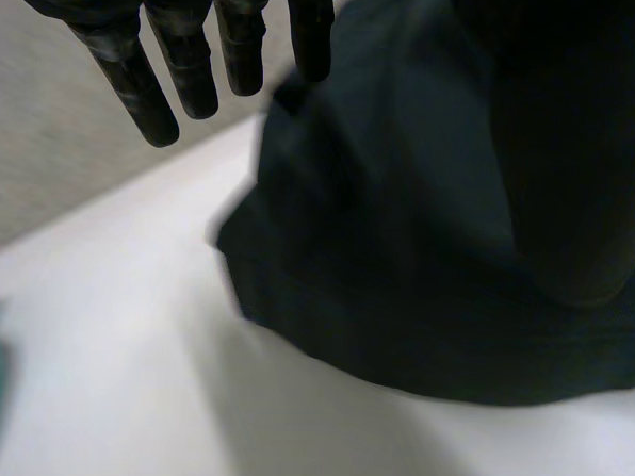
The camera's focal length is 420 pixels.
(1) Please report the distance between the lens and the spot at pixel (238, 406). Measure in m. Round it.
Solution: Somewhere near 0.18 metres.
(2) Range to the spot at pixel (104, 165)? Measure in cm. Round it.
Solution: 60 centimetres, roughly.
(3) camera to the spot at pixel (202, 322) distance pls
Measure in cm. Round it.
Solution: It's 24 centimetres away.
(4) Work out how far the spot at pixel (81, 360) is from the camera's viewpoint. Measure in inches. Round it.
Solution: Depth: 10 inches.
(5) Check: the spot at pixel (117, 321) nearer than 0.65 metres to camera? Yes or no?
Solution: Yes.
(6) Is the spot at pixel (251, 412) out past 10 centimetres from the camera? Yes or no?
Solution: Yes.
